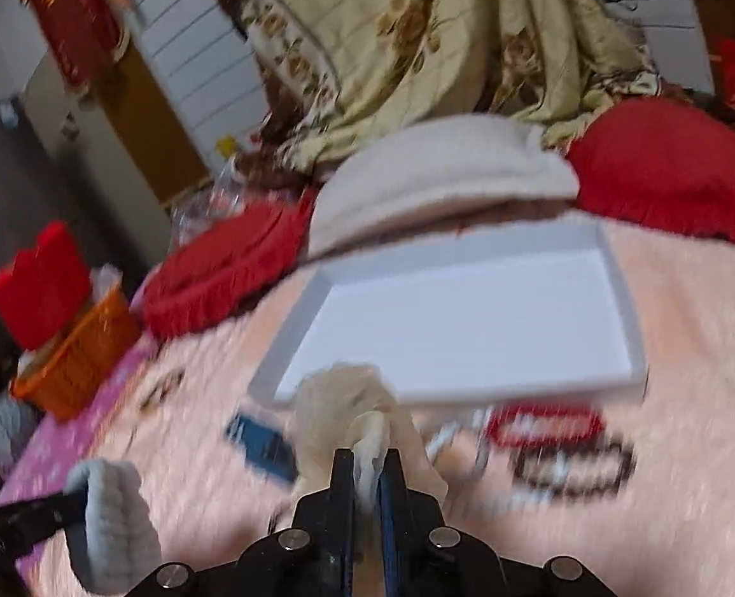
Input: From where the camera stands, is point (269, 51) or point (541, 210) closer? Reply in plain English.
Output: Point (541, 210) is closest.
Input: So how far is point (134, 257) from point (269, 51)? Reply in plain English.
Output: That's roughly 50.3in.
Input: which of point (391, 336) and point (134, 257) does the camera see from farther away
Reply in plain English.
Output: Point (134, 257) is the more distant one.
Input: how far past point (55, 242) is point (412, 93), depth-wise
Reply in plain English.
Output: Close to 13.1in.
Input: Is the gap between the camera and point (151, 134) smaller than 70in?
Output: Yep
